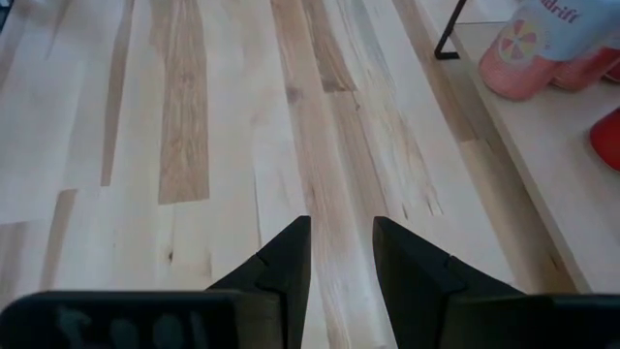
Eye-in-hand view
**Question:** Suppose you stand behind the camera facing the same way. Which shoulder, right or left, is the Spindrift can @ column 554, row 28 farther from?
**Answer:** Left

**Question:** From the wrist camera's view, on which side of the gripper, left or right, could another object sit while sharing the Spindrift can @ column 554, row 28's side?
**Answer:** Right

